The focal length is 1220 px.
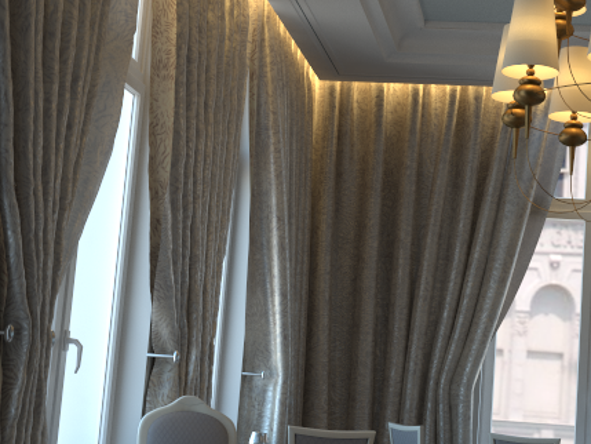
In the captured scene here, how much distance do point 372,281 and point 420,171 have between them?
1.12 m

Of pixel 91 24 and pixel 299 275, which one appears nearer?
pixel 91 24

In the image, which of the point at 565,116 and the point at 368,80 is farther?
the point at 368,80

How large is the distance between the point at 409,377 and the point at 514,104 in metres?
5.11

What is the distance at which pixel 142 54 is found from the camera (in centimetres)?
750

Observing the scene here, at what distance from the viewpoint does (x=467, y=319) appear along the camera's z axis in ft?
33.9

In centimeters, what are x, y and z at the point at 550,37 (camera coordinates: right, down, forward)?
(113, -81, 534)

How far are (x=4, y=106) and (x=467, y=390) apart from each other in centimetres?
624

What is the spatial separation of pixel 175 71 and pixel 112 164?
76 cm

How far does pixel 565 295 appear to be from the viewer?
17.0 m

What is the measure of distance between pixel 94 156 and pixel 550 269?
12.2 m

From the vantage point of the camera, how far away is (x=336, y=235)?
10962 millimetres

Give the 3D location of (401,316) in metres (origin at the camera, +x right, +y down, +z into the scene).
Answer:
(0.91, 0.81, 10.48)

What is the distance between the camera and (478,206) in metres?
10.7

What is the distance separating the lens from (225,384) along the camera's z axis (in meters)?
9.58

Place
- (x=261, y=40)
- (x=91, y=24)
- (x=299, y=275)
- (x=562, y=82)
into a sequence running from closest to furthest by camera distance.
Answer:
1. (x=91, y=24)
2. (x=562, y=82)
3. (x=261, y=40)
4. (x=299, y=275)

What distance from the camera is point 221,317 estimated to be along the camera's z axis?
9.56m

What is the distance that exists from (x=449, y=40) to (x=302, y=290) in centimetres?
244

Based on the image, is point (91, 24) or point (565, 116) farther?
point (565, 116)

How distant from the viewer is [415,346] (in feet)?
34.0

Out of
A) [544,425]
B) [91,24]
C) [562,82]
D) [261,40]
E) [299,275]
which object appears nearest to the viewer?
[91,24]

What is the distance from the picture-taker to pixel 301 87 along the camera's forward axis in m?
10.4

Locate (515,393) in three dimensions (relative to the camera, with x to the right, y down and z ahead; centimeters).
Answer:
(309, 240, 1696)
